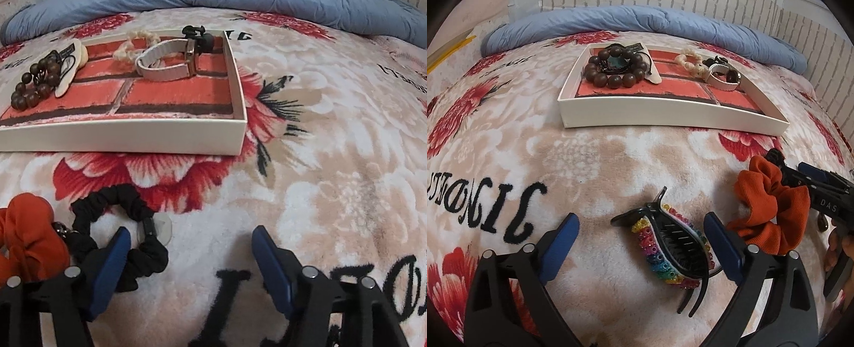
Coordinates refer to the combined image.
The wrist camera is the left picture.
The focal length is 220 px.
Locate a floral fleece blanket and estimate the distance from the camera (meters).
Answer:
(348,169), 0.165 meters

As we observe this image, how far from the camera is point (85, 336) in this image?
4.1cm

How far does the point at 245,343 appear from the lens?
3.45 inches

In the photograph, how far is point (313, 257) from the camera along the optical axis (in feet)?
0.393

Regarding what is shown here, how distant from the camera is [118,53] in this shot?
0.242m

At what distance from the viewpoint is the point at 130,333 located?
0.086 metres

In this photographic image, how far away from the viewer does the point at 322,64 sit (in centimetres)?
29.0

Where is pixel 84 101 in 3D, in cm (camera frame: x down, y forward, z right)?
(-8.4, 21.0, -14.7)

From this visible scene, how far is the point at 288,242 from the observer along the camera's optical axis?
127 millimetres

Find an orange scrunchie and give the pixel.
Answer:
[9,250]

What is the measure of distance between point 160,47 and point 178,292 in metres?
0.263

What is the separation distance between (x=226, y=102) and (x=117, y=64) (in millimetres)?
185

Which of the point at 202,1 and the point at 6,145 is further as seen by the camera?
the point at 202,1

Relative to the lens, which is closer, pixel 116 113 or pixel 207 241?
pixel 207 241

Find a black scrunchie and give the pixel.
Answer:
(122, 221)

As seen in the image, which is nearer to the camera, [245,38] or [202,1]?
[245,38]

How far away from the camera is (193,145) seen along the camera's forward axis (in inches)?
6.20

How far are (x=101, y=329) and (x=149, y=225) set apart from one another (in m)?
0.069

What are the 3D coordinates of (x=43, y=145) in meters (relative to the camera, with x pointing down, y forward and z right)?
(-0.025, 0.152, -0.152)

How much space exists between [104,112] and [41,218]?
0.133 meters
